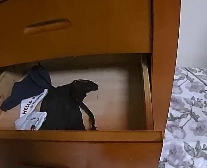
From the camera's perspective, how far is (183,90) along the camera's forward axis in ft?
2.08

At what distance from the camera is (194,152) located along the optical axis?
17.79 inches

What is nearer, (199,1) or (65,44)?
(65,44)

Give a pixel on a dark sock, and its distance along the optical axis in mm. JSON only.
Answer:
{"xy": [27, 90], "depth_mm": 446}

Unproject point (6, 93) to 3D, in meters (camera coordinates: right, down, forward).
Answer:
(-0.251, 0.017, 0.453)

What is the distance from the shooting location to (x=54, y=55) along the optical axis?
381 mm

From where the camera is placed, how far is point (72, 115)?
0.37m

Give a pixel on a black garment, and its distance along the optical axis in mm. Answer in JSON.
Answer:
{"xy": [66, 105], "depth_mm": 394}

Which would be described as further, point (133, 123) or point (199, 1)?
point (199, 1)

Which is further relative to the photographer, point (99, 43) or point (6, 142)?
point (99, 43)

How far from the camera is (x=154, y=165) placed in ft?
0.81

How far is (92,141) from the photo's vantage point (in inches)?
8.86

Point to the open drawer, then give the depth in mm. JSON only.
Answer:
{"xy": [60, 145], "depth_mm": 238}

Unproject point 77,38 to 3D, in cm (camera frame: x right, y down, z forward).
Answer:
(-4.8, -8.7, 35.1)

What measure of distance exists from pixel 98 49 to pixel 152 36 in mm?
103

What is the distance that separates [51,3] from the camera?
30.6 cm

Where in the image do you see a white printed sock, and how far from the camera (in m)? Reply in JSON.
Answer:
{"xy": [29, 109], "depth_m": 0.391}

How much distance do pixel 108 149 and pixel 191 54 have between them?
62.7 cm

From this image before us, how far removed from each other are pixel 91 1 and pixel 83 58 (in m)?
0.23

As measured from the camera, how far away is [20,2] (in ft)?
1.00

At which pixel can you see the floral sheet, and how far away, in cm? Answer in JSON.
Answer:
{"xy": [197, 158], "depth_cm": 43.6}

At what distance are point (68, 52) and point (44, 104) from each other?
12.5 centimetres
